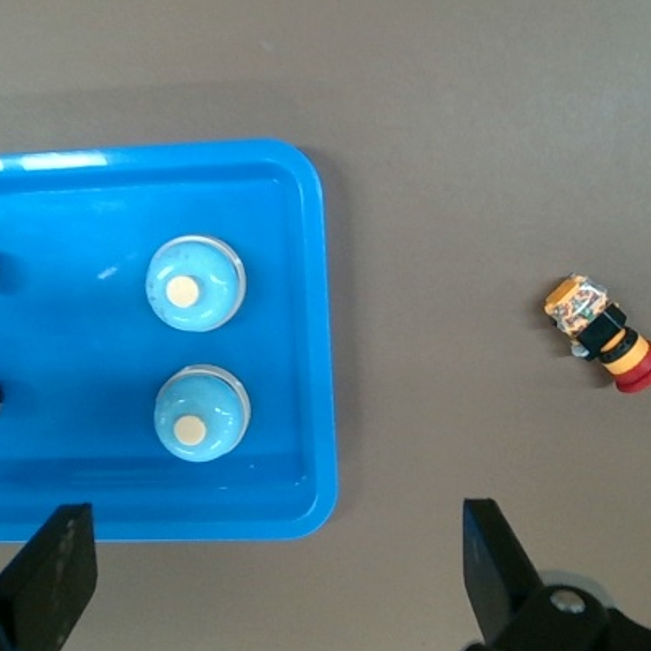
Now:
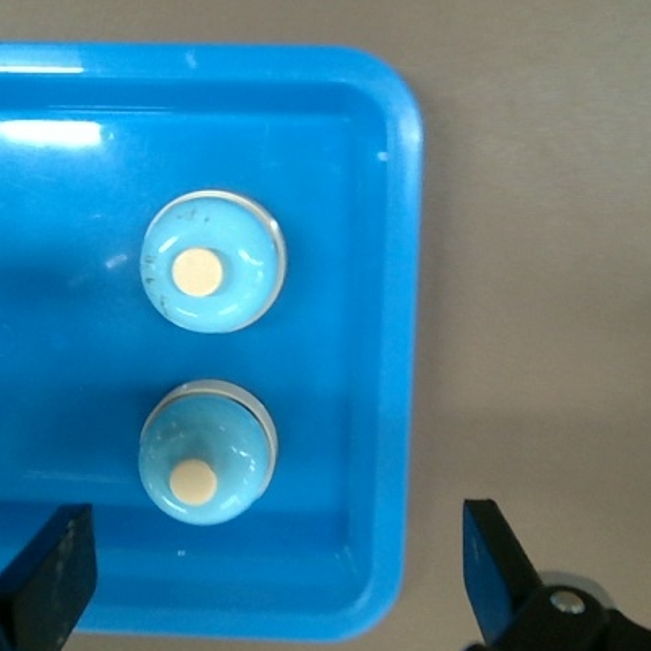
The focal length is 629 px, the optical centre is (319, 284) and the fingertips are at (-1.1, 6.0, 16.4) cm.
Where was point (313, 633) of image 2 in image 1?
[279, 535]
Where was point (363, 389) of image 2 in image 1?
[302, 365]
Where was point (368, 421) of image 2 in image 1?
[306, 387]
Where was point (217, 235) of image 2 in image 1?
[194, 266]
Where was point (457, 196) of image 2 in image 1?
[357, 227]
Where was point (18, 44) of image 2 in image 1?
[61, 151]
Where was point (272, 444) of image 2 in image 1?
[245, 405]
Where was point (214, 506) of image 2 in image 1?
[205, 447]
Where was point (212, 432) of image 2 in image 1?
[202, 398]
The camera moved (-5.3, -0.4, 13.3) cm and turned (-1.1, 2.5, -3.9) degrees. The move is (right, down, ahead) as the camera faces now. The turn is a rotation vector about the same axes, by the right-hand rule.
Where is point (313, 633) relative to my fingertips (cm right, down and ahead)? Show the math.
In image 1: (279, 535)
Lens distortion: small
Without the rotation = (279, 535) rotated by (1.1, -2.5, 3.9) degrees = (235, 518)
Shift in y = 518 - 633 = -115 px
Pixels from centre = 518 - 284 = 234 px
Depth = (focal length × move down - pixels from centre × move ahead) / shift = (629 × (-0.4) - 234 × 13.3) / (-115) = (-251.6 - 3112.2) / (-115) = -3363.8 / (-115) = 29.3 cm
Right of the camera ≈ -0.3 cm
Down from the camera ≈ 16.5 cm
From the fingertips = (right, down, depth) - fingertips = (-0.3, 16.5, 29.3) - (-1.1, 6.0, 16.4) = (0.8, 10.5, 12.9) cm
Would the fingertips close on that exact spot? no
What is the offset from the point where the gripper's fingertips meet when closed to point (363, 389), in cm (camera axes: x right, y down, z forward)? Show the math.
In image 1: (302, 365)
Lens distortion: small
Without the rotation = (302, 365) rotated by (1.1, -2.5, 3.9) degrees = (270, 351)
Shift in x = 270 - 363 = -93 px
Pixels from centre = 270 - 319 = -49 px
Depth = (focal length × move right - pixels from centre × move ahead) / shift = (629 × (-5.3) - (-49) × 13.3) / (-93) = (-3333.7 - (-651.7)) / (-93) = -2682 / (-93) = 28.8 cm
Right of the camera = (x - centre x) × depth / focal length = (363 - 319) × 28.8 / 629 = 2.0 cm
Down from the camera = (y - centre y) × depth / focal length = (389 - 284) × 28.8 / 629 = 4.8 cm
From the fingertips = (right, down, depth) - fingertips = (2.0, 4.8, 28.8) - (-1.1, 6.0, 16.4) = (3.1, -1.2, 12.4) cm
Would the fingertips close on that exact spot? no
